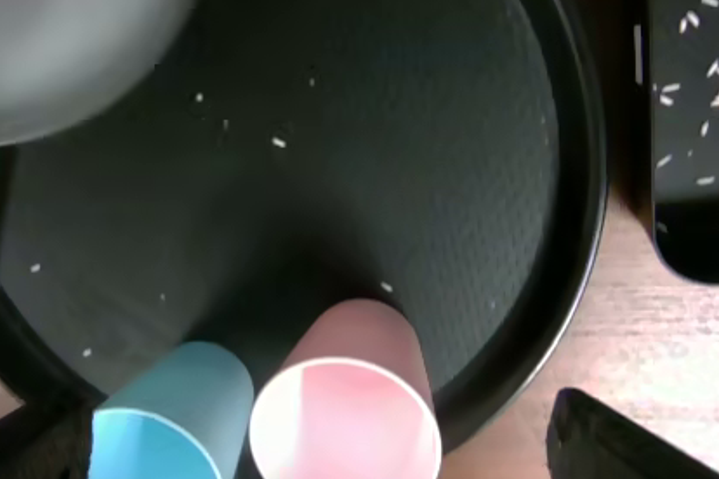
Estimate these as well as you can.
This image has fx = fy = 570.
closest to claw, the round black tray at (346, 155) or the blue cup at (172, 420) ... The blue cup.
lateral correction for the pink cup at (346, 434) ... Right.
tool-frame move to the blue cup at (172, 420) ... Left by 6.0 cm / down by 10.6 cm / forward by 10.4 cm.
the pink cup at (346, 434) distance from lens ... 23.4 cm.
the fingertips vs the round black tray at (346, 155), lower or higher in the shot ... Lower.
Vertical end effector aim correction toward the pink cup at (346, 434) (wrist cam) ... Down.
